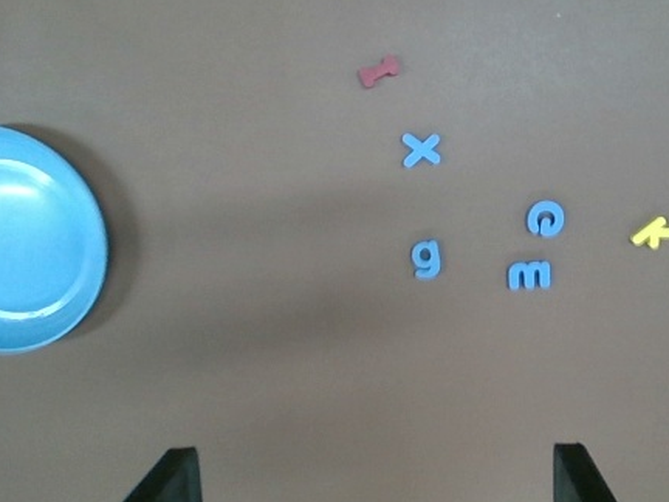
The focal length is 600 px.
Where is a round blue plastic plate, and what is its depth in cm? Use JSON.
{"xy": [14, 245], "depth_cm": 52.2}
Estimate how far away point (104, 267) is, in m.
0.51
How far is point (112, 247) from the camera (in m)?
0.53
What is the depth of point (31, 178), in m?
0.51
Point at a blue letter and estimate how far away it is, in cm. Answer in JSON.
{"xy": [426, 257], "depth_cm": 53.3}
